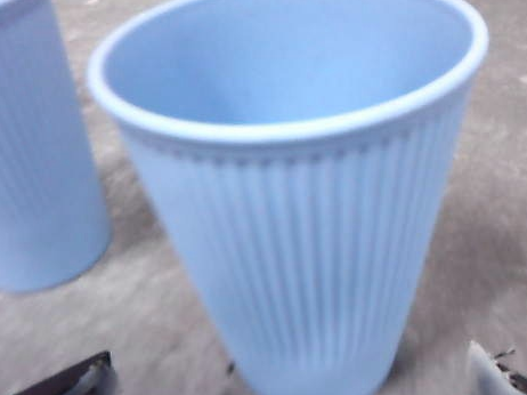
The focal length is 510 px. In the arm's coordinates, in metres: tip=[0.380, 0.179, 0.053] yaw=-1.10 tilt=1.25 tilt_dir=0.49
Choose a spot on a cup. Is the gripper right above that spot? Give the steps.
Cup: pixel (296, 212)
Going straight down, the gripper lands at: (297, 367)
Error right in the image ≈ 0.002 m
Error up in the image ≈ -0.010 m (measured parallel to the ground, though from here the point appears above the landing spot)
Image right, in the arm's axes = (cos(yaw), sin(yaw)) = (cos(-1.10), sin(-1.10)) = (0.454, -0.891)
Image up, in the arm's axes = (-sin(yaw), cos(yaw)) = (0.891, 0.454)
Move = error right × image right + error up × image up = 0.002 × (0.454, -0.891) + (-0.010) × (0.891, 0.454) = (-0.008, -0.006) m
Goal = tip + move = (0.380, 0.179) + (-0.008, -0.006) = (0.372, 0.173) m
Length of the move = √((-0.008)² + (-0.006)²) = 0.010 m
Lined up (within 0.02 m)? 0.010 < 0.02, so yes
